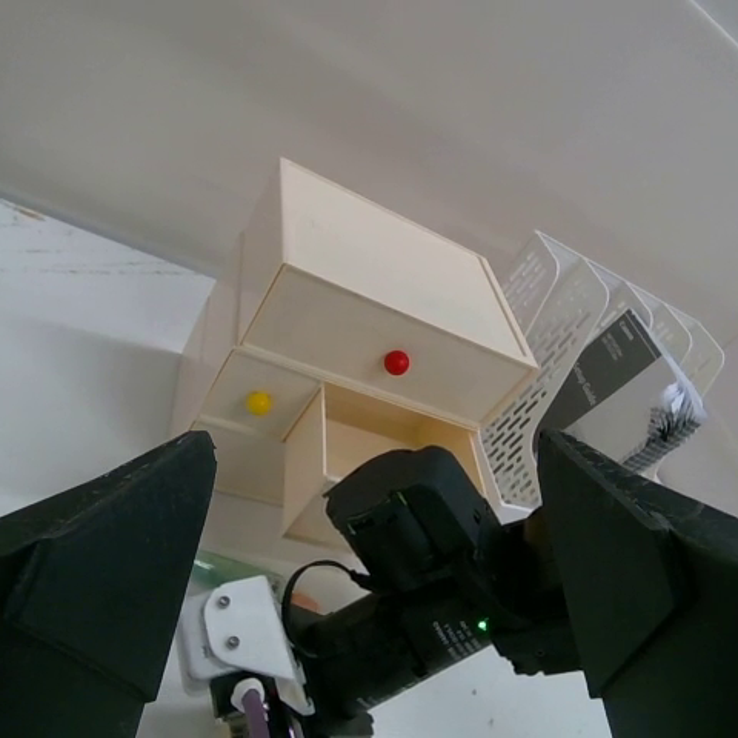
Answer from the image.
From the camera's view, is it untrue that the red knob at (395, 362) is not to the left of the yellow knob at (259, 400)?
no

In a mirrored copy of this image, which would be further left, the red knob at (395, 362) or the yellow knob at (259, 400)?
the red knob

